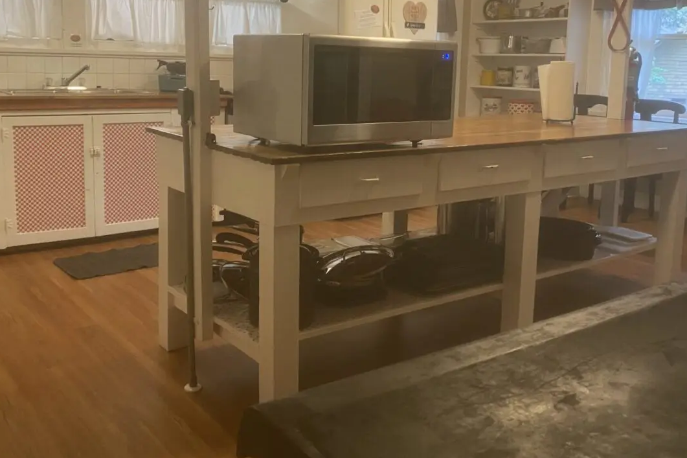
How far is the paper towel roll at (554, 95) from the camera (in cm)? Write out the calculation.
Endpoints: (555, 60), (559, 122)
True size ~ 27.3 cm
Size in the image = sqrt((559 - 555)**2 + (122 - 60)**2) = 62 px
Focal length ~ 680 px
Depth = focal length * true size / size in the image = 680 * 27.3 / 62 = 299.4 cm
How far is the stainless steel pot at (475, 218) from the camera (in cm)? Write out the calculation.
Endpoints: (436, 220), (504, 220)
True size ~ 29.5 cm
Size in the image = 504 - 436 = 68 px
Depth = focal length * true size / size in the image = 680 * 29.5 / 68 = 295.0 cm
